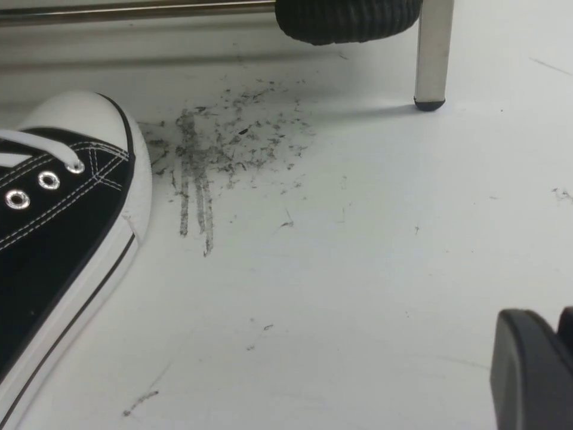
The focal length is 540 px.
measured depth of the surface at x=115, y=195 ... 28.5 centimetres
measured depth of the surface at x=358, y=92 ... 39.5 centimetres
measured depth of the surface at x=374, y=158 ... 33.9 centimetres
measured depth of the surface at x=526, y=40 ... 42.5 centimetres
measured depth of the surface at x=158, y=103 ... 40.7 centimetres
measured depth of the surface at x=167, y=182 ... 34.2 centimetres
